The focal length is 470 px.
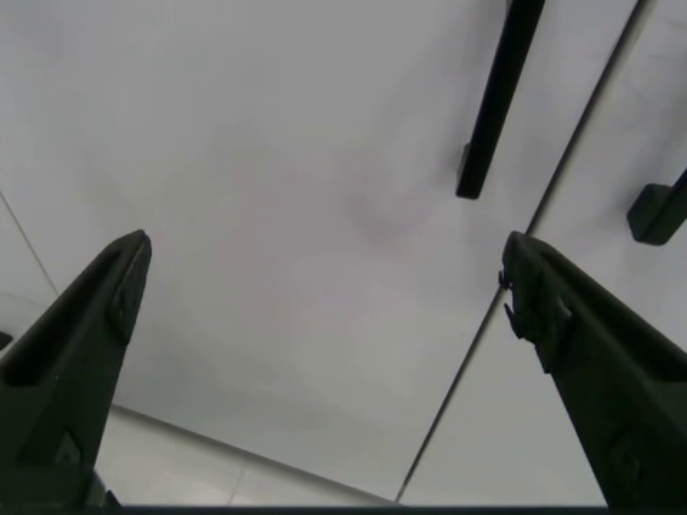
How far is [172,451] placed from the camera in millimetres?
670

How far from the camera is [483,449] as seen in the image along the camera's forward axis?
1.324 ft

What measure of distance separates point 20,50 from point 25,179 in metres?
0.116

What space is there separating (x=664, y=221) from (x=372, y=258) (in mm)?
136

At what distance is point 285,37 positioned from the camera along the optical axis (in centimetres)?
19.1

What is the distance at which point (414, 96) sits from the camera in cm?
19.6

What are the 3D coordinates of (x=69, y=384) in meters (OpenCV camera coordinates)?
(-0.046, 0.021, 0.073)

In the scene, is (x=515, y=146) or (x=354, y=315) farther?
(x=354, y=315)

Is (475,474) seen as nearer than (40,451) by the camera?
No

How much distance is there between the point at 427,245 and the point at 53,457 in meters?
0.210

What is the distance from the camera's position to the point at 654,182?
22.0 cm

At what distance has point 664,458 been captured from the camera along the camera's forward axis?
0.239ft

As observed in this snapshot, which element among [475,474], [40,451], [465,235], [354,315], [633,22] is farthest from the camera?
[475,474]

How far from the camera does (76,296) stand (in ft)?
0.283

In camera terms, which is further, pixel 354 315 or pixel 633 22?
pixel 354 315

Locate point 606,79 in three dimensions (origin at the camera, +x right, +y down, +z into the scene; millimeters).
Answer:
(104, -71, 197)

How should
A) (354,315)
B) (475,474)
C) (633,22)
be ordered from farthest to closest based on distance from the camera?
(475,474) > (354,315) > (633,22)

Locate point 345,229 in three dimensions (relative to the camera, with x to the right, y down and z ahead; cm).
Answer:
(0.0, -1.5, 26.1)

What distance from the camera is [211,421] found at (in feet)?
1.778

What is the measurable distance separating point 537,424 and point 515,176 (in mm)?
219

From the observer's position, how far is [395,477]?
0.494 meters

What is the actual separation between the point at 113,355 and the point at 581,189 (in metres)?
0.215

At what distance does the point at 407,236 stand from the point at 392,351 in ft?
0.357
